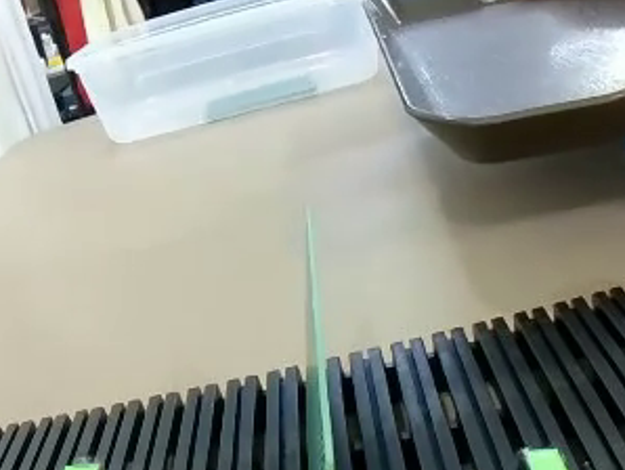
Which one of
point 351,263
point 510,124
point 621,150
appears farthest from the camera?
point 621,150

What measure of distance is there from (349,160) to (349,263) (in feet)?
0.560

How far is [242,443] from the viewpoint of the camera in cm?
24.6

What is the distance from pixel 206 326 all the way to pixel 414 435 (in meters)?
0.161

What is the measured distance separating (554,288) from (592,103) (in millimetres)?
83

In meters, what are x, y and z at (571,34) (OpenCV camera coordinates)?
(0.180, -0.140, 0.493)

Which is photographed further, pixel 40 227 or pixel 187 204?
pixel 40 227

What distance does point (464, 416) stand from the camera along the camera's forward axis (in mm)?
237

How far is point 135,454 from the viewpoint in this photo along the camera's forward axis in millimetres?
253

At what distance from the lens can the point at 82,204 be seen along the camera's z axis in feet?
2.047

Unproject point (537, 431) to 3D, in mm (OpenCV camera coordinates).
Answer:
(71, 61, 226)

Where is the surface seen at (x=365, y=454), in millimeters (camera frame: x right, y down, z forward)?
(17, 68, 229)

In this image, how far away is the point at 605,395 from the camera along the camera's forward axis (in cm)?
23.4

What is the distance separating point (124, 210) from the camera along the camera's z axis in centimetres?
57.9

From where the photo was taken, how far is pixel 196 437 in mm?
258

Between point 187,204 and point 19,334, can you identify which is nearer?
point 19,334

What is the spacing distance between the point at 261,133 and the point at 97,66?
0.603 ft

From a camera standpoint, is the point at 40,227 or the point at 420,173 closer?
the point at 420,173

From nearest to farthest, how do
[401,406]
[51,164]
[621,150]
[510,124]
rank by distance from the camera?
1. [401,406]
2. [510,124]
3. [621,150]
4. [51,164]

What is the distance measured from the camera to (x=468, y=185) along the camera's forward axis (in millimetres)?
458

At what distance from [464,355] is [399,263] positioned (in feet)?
0.391

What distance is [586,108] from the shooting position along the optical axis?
31.7cm

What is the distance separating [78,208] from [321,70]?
28.3 cm
